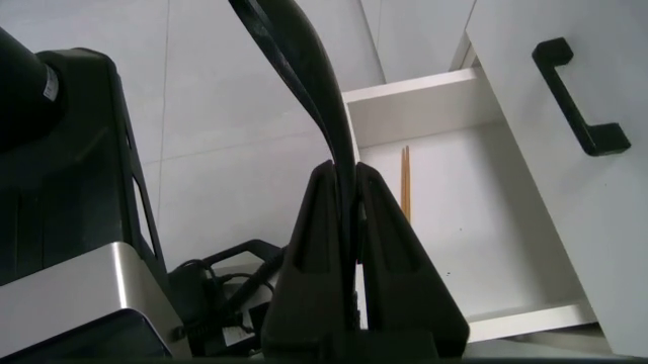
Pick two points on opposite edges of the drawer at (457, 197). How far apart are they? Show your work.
True size ≈ 31.0 cm
Opposite edges: (404, 81), (520, 333)
Size in pixels = sqrt((520 - 404)^2 + (333 - 81)^2) = 277 px
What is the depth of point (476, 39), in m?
0.381
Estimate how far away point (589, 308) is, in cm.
30.3
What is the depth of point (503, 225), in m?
0.468
